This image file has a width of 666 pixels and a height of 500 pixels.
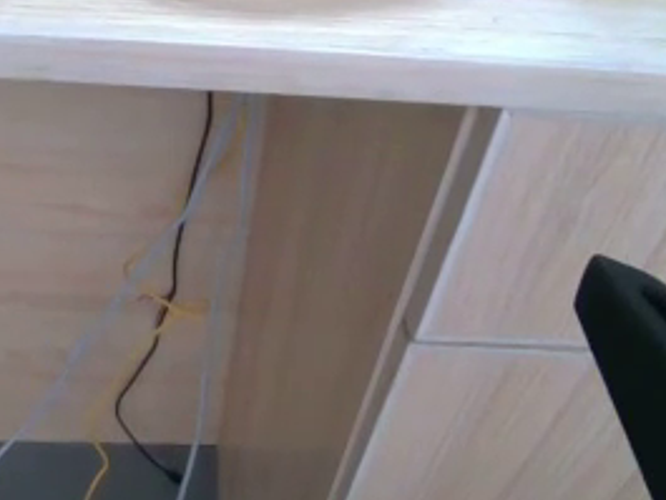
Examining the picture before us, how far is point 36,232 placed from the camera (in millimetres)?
912

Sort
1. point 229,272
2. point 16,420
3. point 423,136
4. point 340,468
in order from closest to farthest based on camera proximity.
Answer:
1. point 423,136
2. point 340,468
3. point 229,272
4. point 16,420

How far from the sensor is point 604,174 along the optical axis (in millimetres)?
364

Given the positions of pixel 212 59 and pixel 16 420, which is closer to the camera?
pixel 212 59

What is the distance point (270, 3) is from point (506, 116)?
10.0cm

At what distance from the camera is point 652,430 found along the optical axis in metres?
0.121

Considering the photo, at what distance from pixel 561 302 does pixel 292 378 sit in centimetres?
28.6

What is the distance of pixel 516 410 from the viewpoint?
0.475 m

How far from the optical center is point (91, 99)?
807 mm

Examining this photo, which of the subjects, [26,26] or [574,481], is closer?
[26,26]

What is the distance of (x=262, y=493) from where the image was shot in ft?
2.584

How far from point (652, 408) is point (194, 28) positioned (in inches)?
9.19

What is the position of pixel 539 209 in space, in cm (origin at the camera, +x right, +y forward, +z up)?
(8.4, 37.4, 1.6)

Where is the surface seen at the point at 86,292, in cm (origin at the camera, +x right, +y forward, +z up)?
(-30.6, 98.7, -5.3)

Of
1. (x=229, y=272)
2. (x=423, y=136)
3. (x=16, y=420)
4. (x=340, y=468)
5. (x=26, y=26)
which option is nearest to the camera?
(x=26, y=26)

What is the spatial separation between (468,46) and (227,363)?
82.2 centimetres

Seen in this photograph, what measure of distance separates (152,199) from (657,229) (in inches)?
24.10

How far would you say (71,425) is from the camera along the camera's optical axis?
1.168 meters

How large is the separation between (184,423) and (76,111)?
0.541m

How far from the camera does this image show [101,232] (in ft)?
3.028

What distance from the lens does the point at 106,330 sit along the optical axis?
1.037 m

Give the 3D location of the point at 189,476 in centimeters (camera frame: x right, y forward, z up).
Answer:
(-21.3, 117.2, -33.0)

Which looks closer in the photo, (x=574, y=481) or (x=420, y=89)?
(x=420, y=89)
